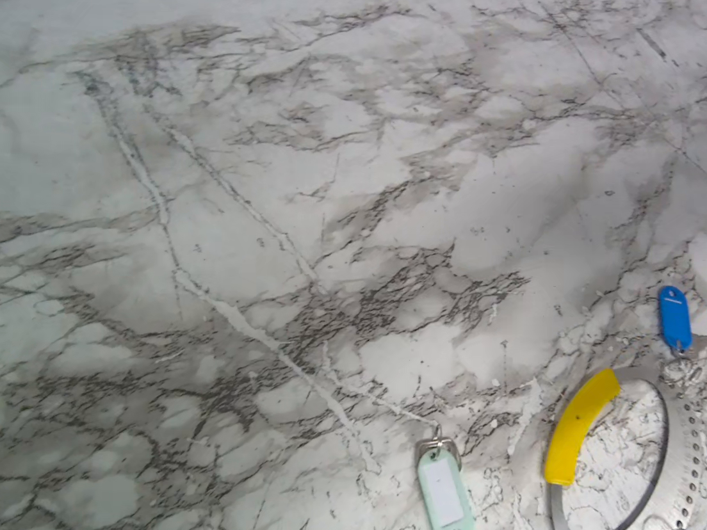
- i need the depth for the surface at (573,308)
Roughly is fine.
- 27 centimetres
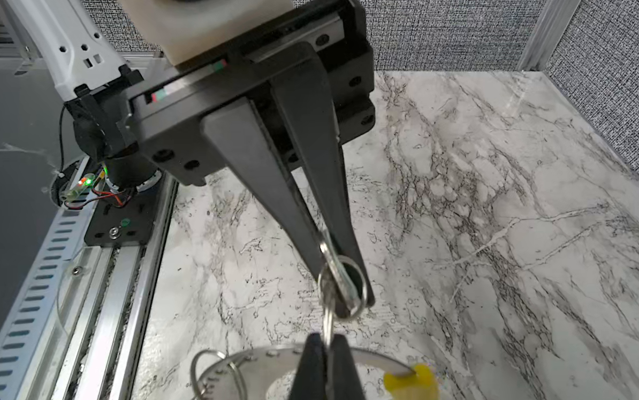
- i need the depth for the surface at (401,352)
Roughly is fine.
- 39 centimetres
